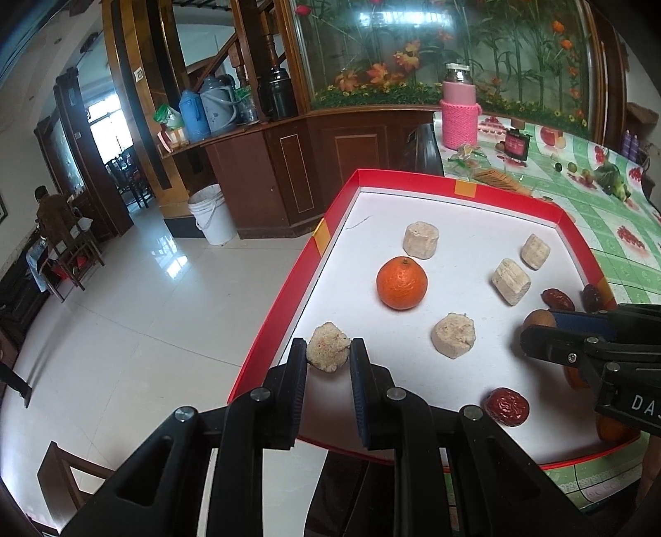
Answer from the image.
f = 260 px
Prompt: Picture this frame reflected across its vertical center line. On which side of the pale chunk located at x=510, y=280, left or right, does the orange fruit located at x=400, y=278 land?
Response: right

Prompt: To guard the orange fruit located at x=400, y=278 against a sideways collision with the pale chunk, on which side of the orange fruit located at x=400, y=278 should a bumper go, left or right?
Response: right

